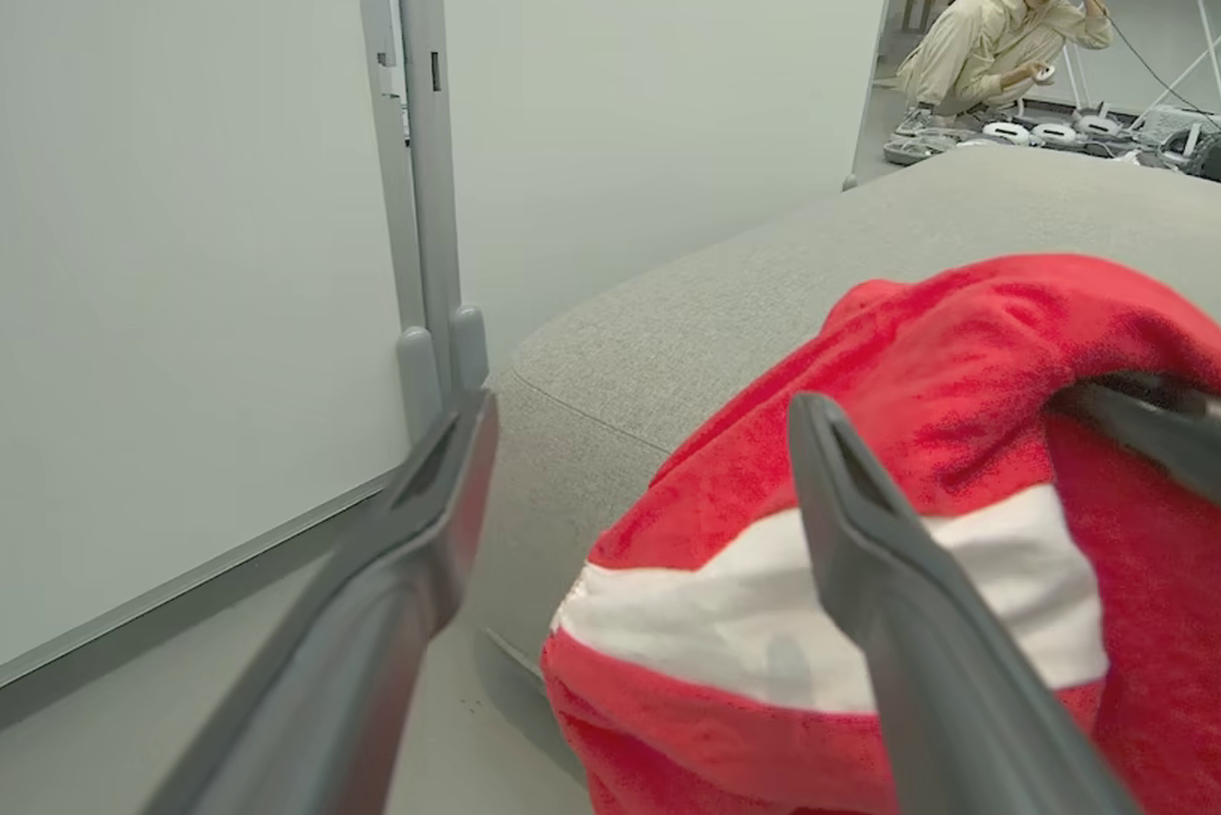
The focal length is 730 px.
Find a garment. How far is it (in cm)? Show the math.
Position in the image: (994, 35)
Endpoints: (907, 95), (1065, 0)
Size in the image = √((1065 − 907)² + (95 − 0)²) = 184 px
True size ≈ 64.6 cm
Depth = focal length × true size / size in the image = 730 × 64.6 / 184 = 256.3 cm
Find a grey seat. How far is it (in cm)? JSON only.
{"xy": [641, 359], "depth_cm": 50.4}
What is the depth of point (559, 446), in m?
0.487
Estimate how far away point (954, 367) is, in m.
0.128
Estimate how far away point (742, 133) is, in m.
1.078
